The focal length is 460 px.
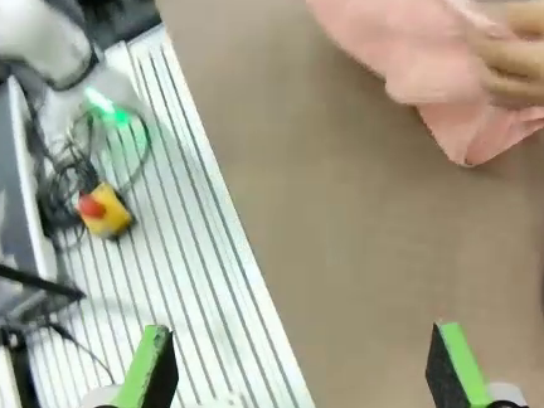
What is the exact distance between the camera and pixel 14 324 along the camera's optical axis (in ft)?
2.623

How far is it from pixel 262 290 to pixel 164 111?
0.436m

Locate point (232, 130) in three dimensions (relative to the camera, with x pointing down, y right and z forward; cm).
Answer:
(-11.1, -6.0, 67.9)

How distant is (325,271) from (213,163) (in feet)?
1.183

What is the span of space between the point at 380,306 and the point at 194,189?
43.1cm

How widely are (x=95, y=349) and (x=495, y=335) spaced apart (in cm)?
67.8

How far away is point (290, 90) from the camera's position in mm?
675

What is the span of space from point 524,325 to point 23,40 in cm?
84.9

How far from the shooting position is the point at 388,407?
1.608 ft

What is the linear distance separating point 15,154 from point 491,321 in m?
1.003

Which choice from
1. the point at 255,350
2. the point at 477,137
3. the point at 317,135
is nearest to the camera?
the point at 477,137

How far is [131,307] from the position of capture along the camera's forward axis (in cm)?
78.5

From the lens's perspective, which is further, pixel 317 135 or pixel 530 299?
pixel 317 135

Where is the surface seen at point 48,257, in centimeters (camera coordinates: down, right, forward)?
(10.5, -44.6, 82.9)

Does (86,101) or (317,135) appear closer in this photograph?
(317,135)

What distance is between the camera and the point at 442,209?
0.550 m

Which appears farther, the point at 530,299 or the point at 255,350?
the point at 255,350

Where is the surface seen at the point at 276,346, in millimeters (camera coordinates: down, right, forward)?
(224, 6, 690)

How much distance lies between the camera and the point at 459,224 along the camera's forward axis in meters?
0.538

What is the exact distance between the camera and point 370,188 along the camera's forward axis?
0.587 metres

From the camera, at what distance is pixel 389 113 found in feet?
2.016

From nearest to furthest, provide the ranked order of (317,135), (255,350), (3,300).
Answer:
(317,135) < (255,350) < (3,300)

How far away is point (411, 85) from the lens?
503 millimetres
